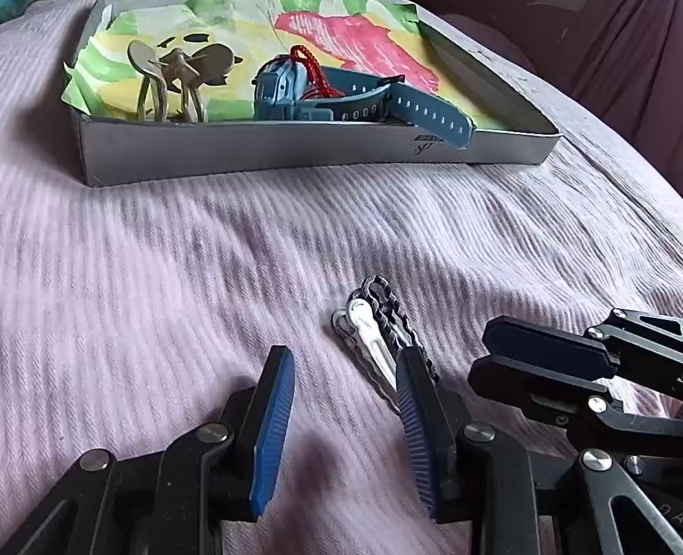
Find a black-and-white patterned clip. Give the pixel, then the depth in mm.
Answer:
(395, 317), 164 mm

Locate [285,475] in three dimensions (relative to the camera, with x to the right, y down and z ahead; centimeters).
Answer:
(-1.6, 5.8, 10.6)

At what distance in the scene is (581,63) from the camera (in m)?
0.877

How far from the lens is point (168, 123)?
14.2 centimetres

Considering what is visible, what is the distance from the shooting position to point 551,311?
185mm

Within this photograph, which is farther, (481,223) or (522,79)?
(522,79)

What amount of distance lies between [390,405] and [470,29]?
1.294 metres

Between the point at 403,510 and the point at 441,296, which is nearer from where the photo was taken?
the point at 403,510

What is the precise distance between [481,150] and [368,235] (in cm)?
13.6

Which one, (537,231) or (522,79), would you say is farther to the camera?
(522,79)

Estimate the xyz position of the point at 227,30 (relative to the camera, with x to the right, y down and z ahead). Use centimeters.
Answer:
(-10.0, -21.2, 28.7)

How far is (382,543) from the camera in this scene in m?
0.100

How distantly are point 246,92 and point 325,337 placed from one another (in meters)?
0.172

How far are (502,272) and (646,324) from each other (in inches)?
3.18

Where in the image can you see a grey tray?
(285, 153)

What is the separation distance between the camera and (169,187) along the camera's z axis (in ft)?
0.524

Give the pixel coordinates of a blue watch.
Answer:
[351, 98]

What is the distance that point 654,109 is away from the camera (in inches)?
27.99

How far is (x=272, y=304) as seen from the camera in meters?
0.146

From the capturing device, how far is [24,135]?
0.423ft
